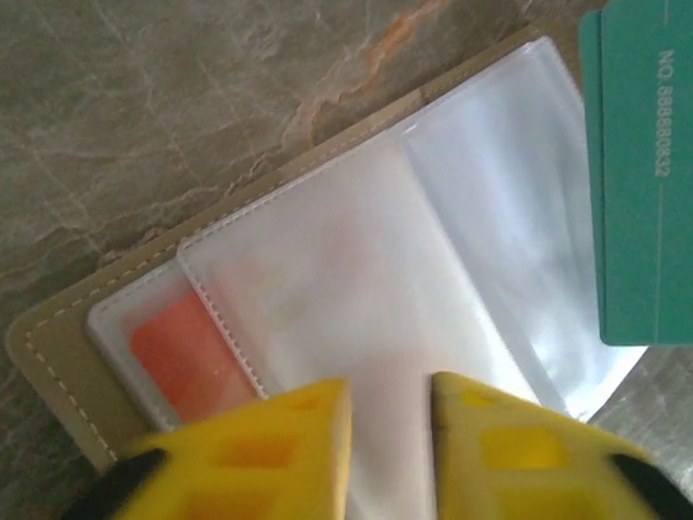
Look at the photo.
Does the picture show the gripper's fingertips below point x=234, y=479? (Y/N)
N
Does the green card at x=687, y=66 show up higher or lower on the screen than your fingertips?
higher
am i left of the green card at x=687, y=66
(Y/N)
Y
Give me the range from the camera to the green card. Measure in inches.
3.9
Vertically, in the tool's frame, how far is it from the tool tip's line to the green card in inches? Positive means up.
+2.2
